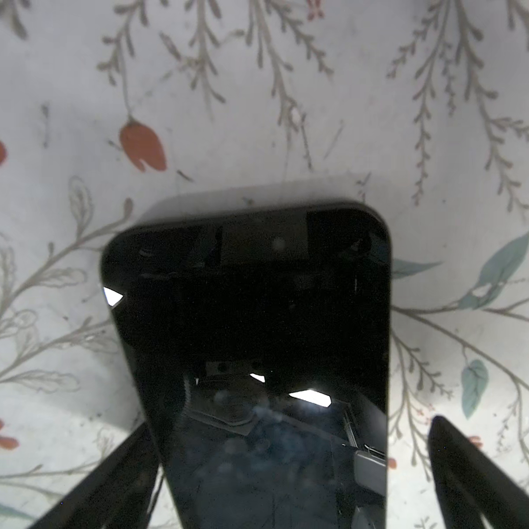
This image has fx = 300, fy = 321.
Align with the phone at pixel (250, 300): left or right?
Left, judging by the image.
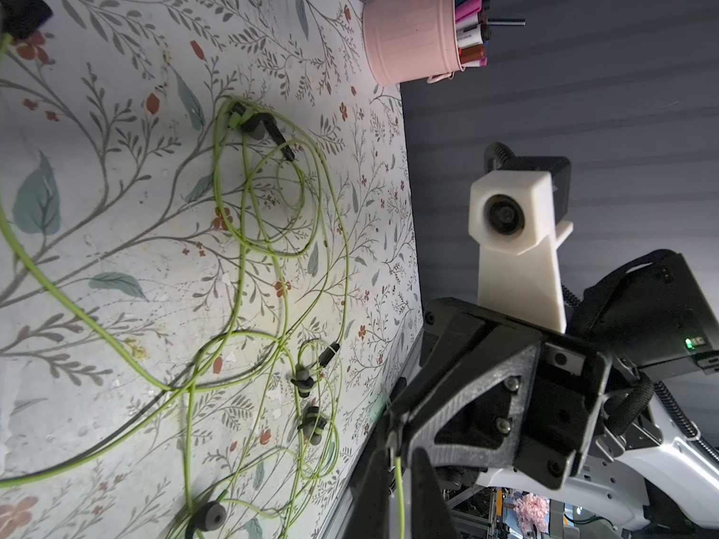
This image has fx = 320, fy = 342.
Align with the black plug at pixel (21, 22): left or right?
Left, judging by the image.
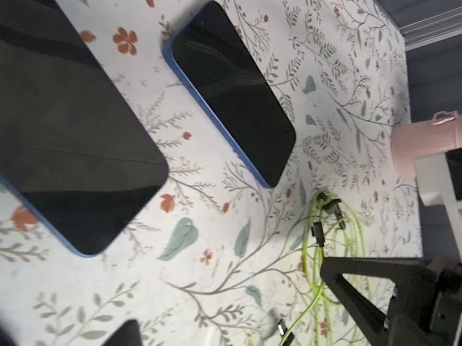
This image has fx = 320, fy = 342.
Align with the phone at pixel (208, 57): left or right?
Left, judging by the image.
